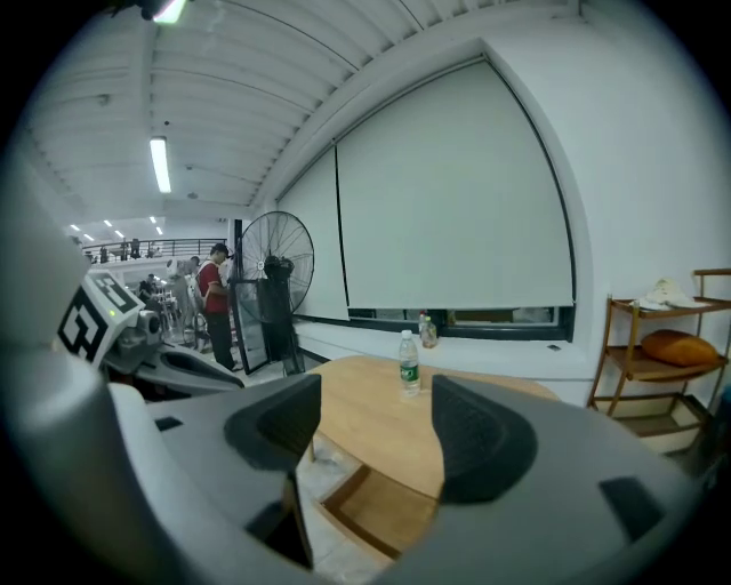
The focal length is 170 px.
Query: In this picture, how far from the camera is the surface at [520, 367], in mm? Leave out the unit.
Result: 687
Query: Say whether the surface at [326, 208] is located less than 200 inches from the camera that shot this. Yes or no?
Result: Yes
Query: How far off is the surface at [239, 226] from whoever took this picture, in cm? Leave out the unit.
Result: 561.9
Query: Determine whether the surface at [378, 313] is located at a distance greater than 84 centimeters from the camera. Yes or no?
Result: Yes
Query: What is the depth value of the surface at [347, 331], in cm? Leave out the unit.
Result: 178.5
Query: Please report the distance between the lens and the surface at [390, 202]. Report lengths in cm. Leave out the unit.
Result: 132.2
